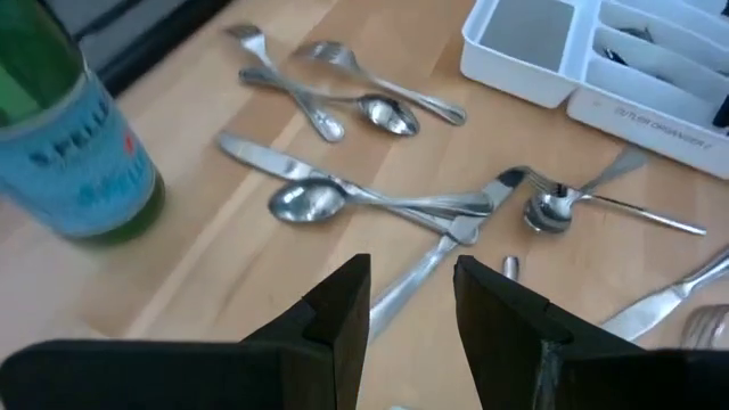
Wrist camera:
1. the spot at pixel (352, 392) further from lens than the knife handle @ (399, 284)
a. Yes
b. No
b
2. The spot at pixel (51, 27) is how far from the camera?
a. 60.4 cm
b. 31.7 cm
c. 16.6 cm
c
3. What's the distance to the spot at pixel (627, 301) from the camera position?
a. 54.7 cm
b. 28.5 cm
b
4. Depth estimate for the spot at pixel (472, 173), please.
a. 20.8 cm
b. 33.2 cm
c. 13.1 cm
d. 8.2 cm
b
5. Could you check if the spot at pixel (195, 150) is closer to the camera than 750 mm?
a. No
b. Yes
b
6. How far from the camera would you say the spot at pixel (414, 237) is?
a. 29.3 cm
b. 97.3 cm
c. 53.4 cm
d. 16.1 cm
a
